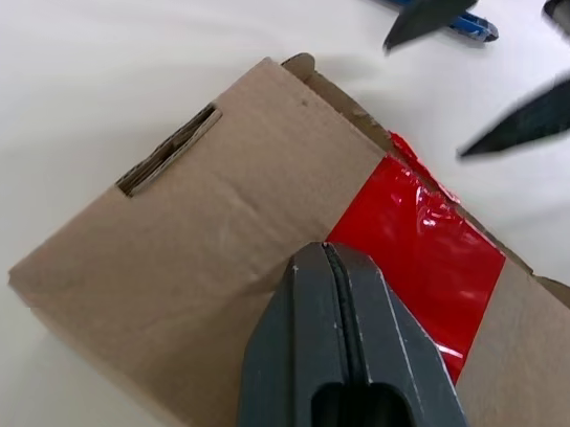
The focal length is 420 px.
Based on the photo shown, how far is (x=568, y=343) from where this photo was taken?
0.114 metres

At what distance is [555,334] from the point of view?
0.114 m

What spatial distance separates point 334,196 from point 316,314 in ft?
0.162

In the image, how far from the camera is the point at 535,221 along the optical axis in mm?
185

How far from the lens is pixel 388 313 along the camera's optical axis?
0.066 meters

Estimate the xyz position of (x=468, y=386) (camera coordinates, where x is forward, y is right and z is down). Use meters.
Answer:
(0.099, 0.045, 0.043)

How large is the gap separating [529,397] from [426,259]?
1.76 inches

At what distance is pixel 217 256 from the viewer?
0.094 m

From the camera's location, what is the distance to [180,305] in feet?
0.282

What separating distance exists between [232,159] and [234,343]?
45 millimetres

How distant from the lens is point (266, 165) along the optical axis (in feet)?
0.353

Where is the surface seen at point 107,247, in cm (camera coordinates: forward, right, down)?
(8.6, -3.6, 0.7)

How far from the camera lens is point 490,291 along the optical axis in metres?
0.111

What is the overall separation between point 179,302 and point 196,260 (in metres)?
0.010

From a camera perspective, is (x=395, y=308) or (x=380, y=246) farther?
(x=380, y=246)

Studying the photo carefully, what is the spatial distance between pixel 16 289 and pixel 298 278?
5.2 cm

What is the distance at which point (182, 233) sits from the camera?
9.3 cm

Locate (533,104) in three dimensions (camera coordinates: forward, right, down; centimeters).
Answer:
(15.1, 9.3, -4.1)

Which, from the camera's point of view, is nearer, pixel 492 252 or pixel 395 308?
pixel 395 308

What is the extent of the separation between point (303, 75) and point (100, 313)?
10.3cm
